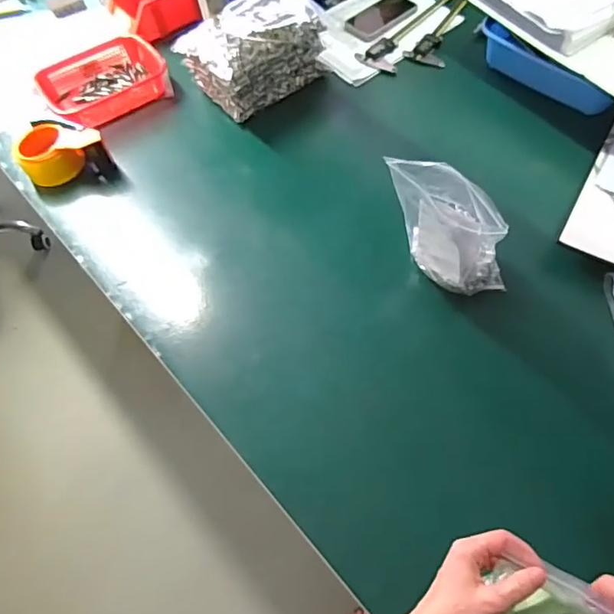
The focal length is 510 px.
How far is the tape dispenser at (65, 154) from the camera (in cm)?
85.1
